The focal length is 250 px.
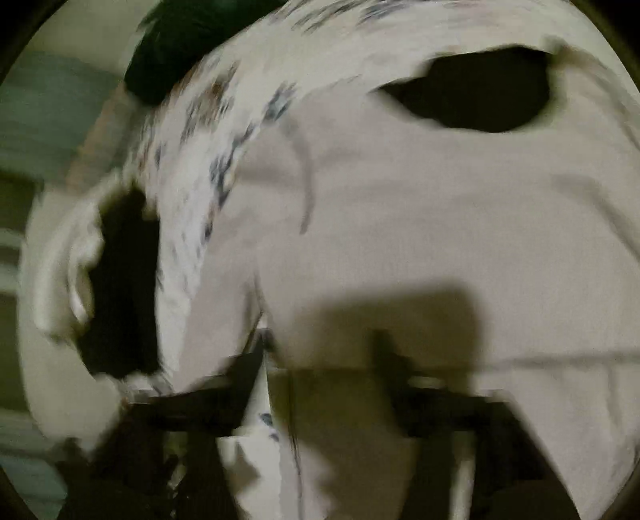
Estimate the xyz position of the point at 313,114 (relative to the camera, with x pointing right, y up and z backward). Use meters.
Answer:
(-0.002, 0.169, -0.225)

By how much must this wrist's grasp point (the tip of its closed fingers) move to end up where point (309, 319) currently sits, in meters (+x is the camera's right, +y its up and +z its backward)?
(-0.005, 0.002, -0.048)

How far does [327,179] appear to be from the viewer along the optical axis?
0.648 feet

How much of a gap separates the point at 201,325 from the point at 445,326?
27.8 cm

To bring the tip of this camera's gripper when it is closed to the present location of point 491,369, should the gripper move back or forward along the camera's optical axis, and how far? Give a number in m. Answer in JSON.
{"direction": "back", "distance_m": 0.025}

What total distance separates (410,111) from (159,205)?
575mm

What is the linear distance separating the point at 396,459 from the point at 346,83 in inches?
13.33

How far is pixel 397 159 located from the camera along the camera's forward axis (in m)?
0.16

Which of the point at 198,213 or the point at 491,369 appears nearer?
the point at 491,369

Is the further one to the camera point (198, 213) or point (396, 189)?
point (198, 213)

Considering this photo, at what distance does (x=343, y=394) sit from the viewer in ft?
0.51

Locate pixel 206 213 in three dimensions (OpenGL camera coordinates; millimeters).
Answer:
(-157, 85, -325)

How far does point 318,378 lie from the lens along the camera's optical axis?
6.54 inches

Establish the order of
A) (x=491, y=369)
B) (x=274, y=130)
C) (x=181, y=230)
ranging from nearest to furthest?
(x=491, y=369), (x=274, y=130), (x=181, y=230)

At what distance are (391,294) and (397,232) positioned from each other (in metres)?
0.04

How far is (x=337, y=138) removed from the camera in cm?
19.9

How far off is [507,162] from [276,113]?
0.888ft

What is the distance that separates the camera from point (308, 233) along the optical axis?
19.9cm

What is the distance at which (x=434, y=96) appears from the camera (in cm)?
14.4

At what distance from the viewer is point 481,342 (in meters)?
0.11

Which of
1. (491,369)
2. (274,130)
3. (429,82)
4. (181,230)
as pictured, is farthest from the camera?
(181,230)

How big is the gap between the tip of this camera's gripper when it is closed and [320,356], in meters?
0.04

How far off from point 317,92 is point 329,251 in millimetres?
199

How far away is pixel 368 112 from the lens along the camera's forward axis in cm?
18.3

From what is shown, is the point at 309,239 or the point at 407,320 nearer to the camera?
the point at 407,320

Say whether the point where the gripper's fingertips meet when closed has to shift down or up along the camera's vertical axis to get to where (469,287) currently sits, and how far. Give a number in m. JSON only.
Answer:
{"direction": "up", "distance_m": 0.028}

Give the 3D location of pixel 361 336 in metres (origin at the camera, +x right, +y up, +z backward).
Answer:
(0.030, -0.042, -0.153)
